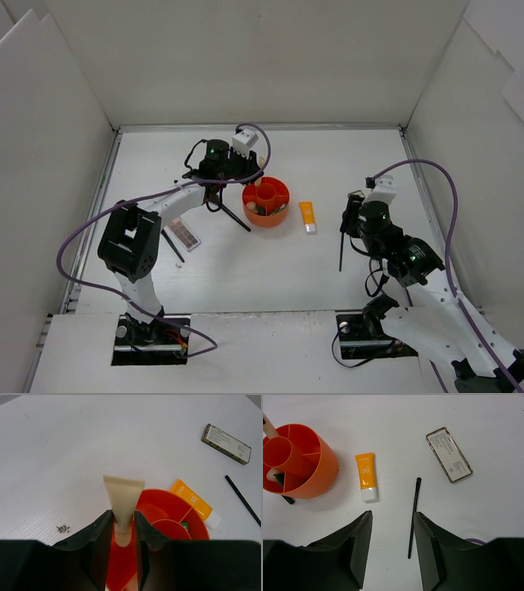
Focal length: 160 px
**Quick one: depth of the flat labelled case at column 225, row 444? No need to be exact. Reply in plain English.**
The photo places the flat labelled case at column 225, row 444 at a depth of 38 cm.

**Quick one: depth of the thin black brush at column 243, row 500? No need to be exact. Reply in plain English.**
The photo places the thin black brush at column 243, row 500 at a depth of 35 cm.

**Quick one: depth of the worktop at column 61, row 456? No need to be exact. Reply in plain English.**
The photo places the worktop at column 61, row 456 at a depth of 29 cm.

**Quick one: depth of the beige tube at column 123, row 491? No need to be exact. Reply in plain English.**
The photo places the beige tube at column 123, row 491 at a depth of 12 cm.

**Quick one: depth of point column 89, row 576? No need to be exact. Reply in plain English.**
The photo places point column 89, row 576 at a depth of 7 cm.

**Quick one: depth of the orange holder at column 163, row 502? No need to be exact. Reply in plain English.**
The photo places the orange holder at column 163, row 502 at a depth of 25 cm.

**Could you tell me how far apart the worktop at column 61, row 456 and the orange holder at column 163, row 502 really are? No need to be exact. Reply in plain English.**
Measured in 3D, the distance from the worktop at column 61, row 456 to the orange holder at column 163, row 502 is 20 cm.

